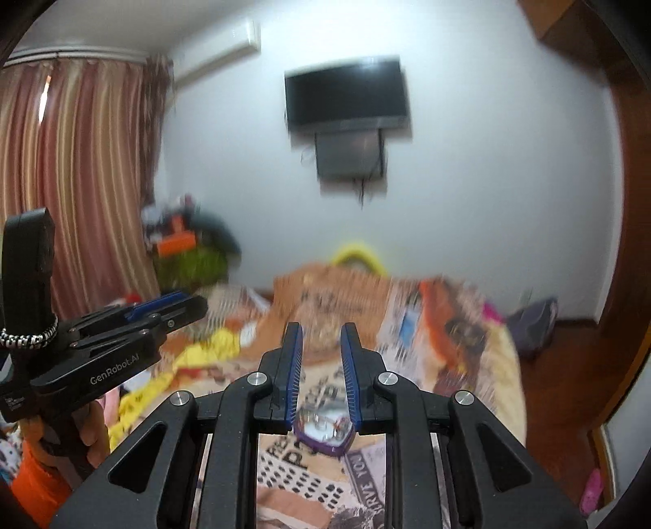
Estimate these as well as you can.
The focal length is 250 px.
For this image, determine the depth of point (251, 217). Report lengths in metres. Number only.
1.74
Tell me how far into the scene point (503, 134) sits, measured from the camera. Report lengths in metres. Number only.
1.01
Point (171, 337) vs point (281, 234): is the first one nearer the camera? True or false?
true
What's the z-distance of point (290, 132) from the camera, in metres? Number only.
1.39
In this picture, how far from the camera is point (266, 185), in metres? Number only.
1.63
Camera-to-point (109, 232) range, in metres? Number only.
1.38
